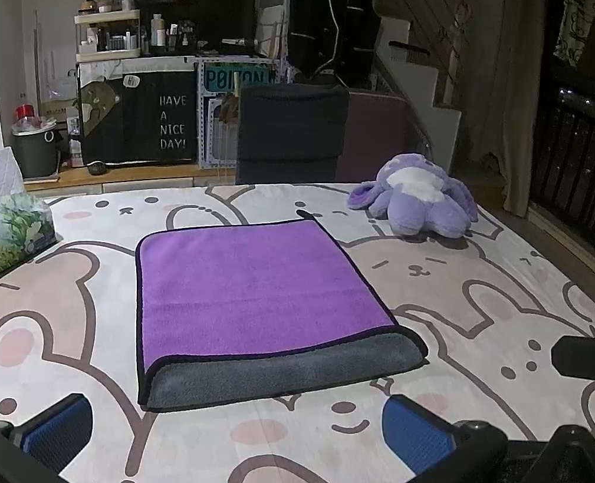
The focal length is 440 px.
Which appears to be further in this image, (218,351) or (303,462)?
(218,351)

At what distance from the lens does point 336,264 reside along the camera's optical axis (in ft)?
2.005

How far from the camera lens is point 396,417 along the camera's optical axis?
0.132 metres

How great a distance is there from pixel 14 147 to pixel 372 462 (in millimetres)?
2358

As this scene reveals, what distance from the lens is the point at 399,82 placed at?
2358 mm

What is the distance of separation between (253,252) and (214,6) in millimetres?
2178

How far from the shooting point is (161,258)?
0.574 meters

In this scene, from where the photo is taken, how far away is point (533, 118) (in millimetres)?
2756

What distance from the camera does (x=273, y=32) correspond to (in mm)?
2175

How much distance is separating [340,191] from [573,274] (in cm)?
219.5

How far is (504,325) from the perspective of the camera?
0.540 meters

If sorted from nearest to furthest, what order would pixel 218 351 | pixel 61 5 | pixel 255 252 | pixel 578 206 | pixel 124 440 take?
pixel 124 440
pixel 218 351
pixel 255 252
pixel 61 5
pixel 578 206

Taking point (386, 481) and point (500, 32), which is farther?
point (500, 32)

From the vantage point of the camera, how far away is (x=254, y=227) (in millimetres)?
677

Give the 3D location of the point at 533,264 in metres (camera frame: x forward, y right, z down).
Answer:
(0.705, 0.422, 0.029)

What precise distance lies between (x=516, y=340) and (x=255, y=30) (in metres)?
2.389

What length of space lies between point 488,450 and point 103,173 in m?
2.364

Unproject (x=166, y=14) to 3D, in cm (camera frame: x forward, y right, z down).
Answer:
(200.6, -62.9, -120.4)

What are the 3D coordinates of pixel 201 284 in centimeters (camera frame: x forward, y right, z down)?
(53.0, -11.7, 5.3)

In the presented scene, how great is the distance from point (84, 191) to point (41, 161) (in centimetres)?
30.1

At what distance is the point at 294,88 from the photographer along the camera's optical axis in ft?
4.594

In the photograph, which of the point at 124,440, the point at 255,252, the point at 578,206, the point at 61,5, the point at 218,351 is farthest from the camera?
the point at 578,206

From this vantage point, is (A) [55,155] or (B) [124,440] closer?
(B) [124,440]
